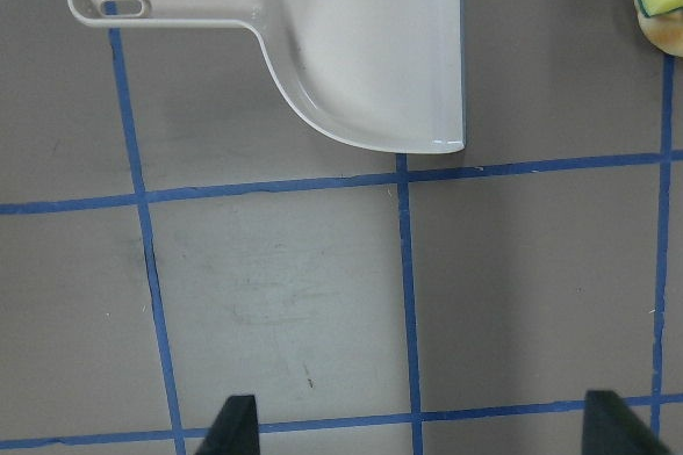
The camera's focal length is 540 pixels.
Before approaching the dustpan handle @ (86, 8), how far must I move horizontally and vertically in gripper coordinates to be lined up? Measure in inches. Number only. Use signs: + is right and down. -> (-8.9, -6.7)
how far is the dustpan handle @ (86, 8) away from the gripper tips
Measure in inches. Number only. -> 15.0
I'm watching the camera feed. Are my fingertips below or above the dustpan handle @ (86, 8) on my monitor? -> below
